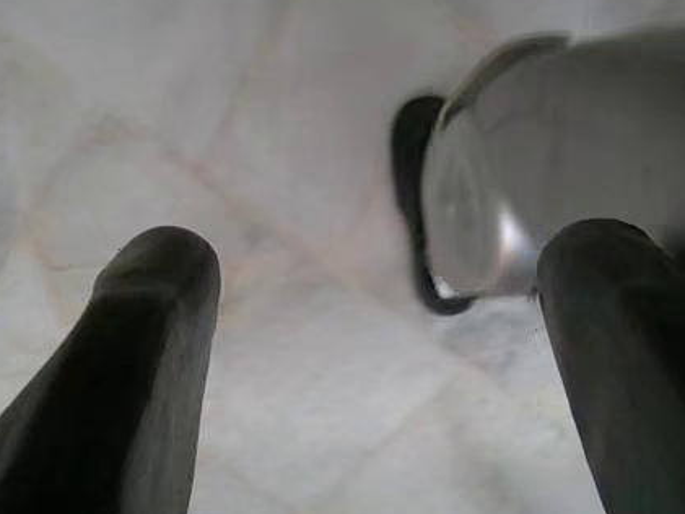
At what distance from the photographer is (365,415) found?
2.060 ft

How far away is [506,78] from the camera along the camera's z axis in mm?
214

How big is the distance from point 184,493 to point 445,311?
0.531m

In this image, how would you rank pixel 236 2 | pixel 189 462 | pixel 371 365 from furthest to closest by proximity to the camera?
pixel 371 365, pixel 236 2, pixel 189 462

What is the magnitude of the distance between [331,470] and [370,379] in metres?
0.099

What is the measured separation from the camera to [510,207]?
21.6 centimetres

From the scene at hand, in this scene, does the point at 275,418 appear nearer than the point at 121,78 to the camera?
No

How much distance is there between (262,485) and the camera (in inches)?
25.51

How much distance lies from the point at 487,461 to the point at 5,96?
1.801 feet

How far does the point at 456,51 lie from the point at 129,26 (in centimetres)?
28.0

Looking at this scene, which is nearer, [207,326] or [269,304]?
[207,326]

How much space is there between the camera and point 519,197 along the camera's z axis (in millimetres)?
208

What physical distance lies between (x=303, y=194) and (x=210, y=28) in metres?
0.162

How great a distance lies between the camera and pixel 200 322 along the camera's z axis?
0.293ft

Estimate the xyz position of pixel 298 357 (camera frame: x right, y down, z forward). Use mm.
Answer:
(-41, 91, 618)

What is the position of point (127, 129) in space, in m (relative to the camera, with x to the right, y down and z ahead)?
(-0.189, -0.112, 0.577)

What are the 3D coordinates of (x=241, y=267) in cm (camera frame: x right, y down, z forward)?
(-9.1, 0.9, 60.0)

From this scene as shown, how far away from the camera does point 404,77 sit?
55.7 cm

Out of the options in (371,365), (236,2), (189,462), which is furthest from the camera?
(371,365)

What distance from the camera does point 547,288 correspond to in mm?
103

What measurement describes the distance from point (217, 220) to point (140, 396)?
536 millimetres

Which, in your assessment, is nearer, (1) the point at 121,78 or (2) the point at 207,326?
(2) the point at 207,326

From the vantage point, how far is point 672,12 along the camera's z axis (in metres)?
0.538
